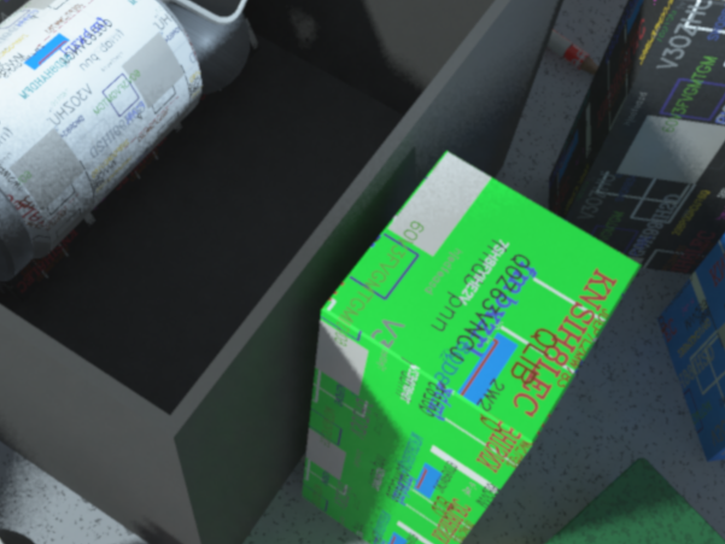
If you measured from the camera, would the box @ (450,358) or the jar @ (36,123) be closer?
A. the jar B. the box
B
Straight-line distance, the jar @ (36,123) to the box @ (450,358)?
A. 10 cm B. 20 cm C. 38 cm
B
How far away does pixel (223,253) sit from the point where this was shot?
A. 27 cm B. 7 cm C. 56 cm D. 13 cm
C
